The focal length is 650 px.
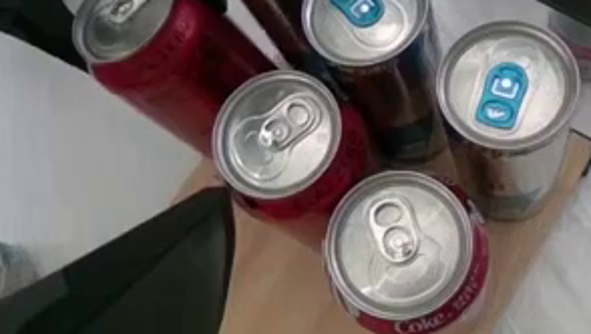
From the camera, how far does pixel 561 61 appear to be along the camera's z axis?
229 mm

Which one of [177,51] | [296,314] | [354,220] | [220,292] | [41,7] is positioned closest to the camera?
[220,292]

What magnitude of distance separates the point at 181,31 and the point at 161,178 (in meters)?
0.209

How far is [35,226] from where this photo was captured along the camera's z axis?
0.490m

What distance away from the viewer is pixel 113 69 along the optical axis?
279mm

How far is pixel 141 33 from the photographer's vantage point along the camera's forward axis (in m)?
0.275

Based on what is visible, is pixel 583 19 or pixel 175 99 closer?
pixel 583 19

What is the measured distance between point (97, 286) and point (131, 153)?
16.56 inches

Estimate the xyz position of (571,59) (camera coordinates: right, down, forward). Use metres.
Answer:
(0.101, -0.039, 0.228)

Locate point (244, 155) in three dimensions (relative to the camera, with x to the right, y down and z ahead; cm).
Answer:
(-2.0, -0.5, 26.7)

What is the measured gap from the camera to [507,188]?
27.1cm

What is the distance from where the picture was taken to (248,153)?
267 millimetres

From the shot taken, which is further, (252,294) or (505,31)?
(252,294)

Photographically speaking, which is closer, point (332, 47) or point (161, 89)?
point (332, 47)

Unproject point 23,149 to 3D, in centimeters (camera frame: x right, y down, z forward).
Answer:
(-20.0, -1.4, 51.3)

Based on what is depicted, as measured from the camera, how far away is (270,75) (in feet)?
0.900

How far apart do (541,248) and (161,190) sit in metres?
0.255

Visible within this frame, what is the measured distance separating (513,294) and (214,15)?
0.207 metres

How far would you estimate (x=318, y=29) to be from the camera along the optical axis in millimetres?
262

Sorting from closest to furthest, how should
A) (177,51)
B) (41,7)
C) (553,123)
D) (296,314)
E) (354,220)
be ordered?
1. (553,123)
2. (354,220)
3. (177,51)
4. (41,7)
5. (296,314)

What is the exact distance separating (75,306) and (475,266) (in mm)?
189

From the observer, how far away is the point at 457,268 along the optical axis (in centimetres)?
23.0

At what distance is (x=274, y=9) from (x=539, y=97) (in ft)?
0.399
